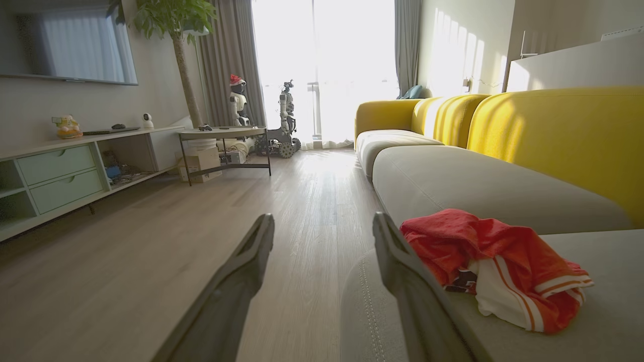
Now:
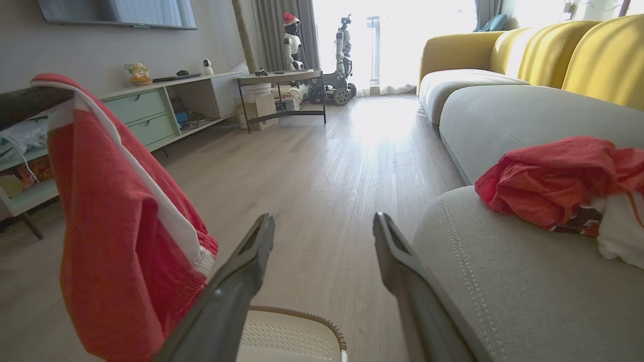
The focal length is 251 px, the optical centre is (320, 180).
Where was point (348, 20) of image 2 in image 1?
[290, 84]
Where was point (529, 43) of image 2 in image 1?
[439, 111]
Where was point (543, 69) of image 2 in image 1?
[451, 132]
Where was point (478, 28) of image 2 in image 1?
[400, 95]
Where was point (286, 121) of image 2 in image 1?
[231, 174]
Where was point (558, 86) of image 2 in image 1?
[464, 146]
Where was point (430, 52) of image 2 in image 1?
[362, 114]
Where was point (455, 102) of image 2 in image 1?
[382, 161]
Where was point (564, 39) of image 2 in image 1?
[464, 109]
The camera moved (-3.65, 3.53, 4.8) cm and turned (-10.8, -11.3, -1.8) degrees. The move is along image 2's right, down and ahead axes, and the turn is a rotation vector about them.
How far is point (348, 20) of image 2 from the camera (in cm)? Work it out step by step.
In image 1: (290, 84)
Lens distortion: small
With the camera's turn undone = (290, 84) rotated by (10.8, 11.3, 1.8) degrees = (343, 25)
Shift in x = 343 - 348 = -5 px, too small to triangulate
Depth ~ 297.6 cm
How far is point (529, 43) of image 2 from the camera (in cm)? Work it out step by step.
In image 1: (439, 111)
Lens distortion: too large to triangulate
Depth ~ 163.1 cm
